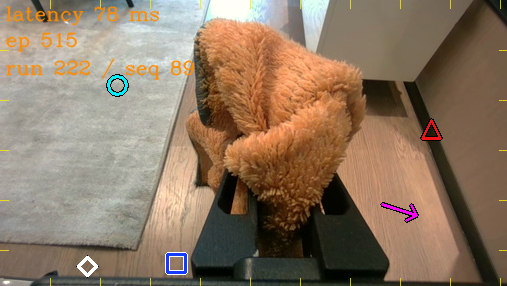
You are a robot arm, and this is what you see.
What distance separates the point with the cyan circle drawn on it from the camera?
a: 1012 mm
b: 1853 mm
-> a
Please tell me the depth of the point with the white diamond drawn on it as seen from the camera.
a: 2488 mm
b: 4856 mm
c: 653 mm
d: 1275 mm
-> c
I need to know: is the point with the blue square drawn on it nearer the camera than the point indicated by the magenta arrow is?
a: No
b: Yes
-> b
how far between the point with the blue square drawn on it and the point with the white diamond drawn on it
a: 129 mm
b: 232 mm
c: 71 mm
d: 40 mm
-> b
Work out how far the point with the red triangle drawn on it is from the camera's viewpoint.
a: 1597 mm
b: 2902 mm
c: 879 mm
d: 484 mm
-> c
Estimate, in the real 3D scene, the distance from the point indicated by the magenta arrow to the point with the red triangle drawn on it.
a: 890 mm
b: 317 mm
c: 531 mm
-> b
